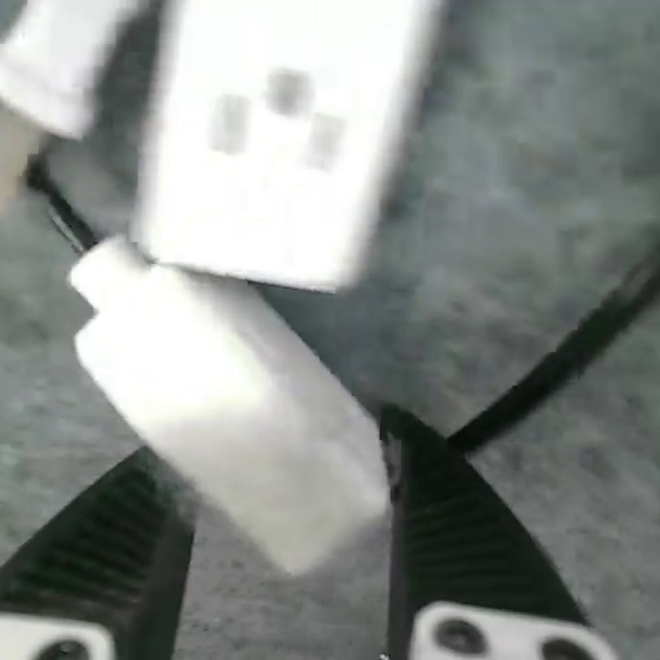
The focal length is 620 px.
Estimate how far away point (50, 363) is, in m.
0.116
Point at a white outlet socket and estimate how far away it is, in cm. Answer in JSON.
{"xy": [283, 96], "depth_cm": 7.5}
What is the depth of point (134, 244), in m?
0.098
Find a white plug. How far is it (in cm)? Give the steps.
Position in the image: (184, 349)
Endpoints: (92, 251), (356, 533)
Size in pixels = sqrt((356 - 92)^2 + (533 - 251)^2) = 386 px
True size: about 6.1 cm
Depth = focal length * true size / size in pixels = 620 * 6.1 / 386 = 9.8 cm
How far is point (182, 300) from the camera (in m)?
0.090
